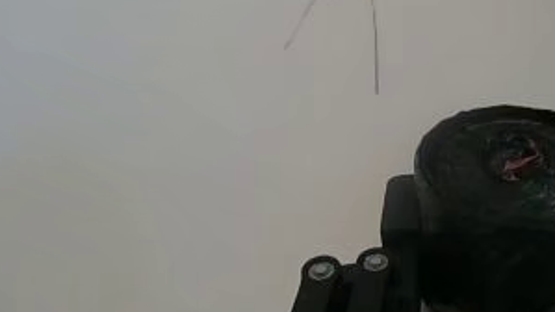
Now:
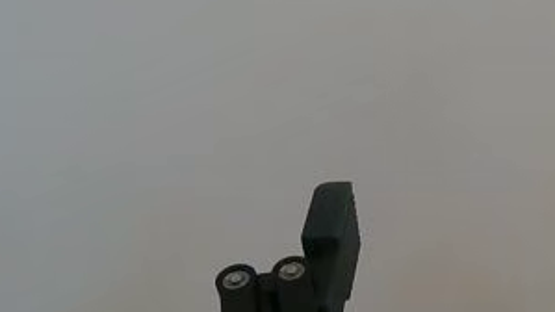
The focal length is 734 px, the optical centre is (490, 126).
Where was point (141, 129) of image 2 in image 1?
out of view
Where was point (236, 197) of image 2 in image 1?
out of view
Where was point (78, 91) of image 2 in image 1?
out of view
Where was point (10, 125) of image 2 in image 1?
out of view
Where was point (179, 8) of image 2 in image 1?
out of view
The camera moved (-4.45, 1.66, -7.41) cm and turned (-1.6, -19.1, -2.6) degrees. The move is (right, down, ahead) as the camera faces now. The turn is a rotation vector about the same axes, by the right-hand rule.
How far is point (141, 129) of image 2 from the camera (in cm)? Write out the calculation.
In image 1: out of view, so can't triangulate
Depth: about 34.0 cm
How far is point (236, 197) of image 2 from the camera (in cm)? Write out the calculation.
In image 1: out of view, so can't triangulate
Depth: about 37.1 cm
